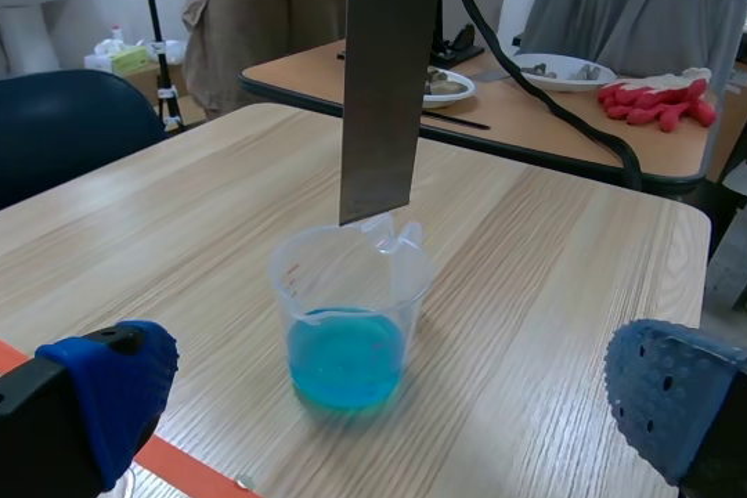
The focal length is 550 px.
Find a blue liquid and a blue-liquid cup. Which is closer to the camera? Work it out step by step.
Blue liquid: at (346, 358), depth ≈ 31.5 cm
Blue-liquid cup: at (352, 282), depth ≈ 37.1 cm
Depths: 31.5 < 37.1
Answer: blue liquid
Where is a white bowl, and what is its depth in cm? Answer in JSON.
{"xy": [567, 65], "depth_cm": 95.2}
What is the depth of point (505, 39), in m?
1.08
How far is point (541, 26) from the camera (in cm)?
103.1
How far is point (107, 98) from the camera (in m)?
0.66
